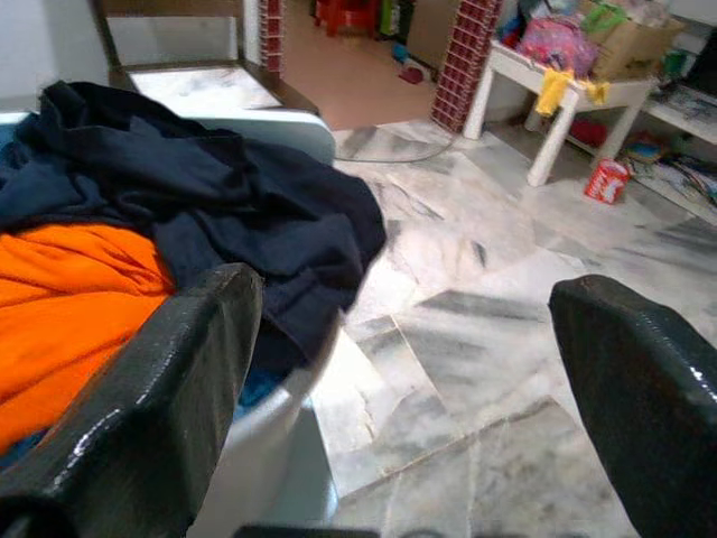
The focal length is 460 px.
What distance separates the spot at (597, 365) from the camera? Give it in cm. 8.3cm
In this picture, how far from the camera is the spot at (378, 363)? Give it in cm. 107.3cm
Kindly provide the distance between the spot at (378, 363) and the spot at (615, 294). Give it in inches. 39.9in
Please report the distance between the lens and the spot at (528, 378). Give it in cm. 110.7cm
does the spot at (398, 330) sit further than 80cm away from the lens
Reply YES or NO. YES
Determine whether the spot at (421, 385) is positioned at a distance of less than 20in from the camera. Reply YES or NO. NO
